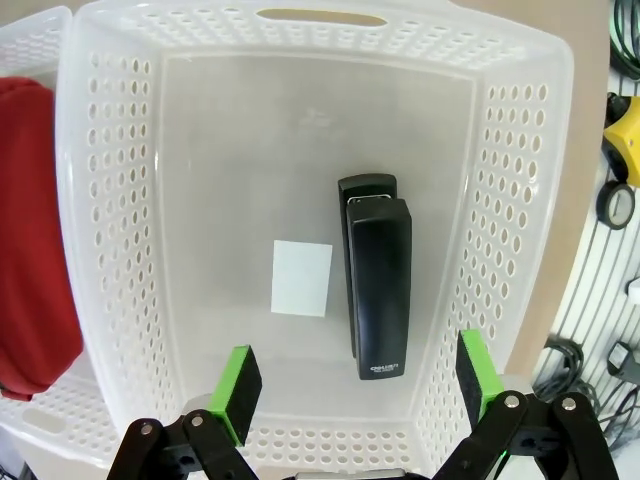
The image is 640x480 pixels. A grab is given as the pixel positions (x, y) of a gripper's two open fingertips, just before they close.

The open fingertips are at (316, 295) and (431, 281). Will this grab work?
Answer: Yes

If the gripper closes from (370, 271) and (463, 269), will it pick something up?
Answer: No

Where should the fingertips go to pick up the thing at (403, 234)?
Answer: [[330, 289], [419, 279]]

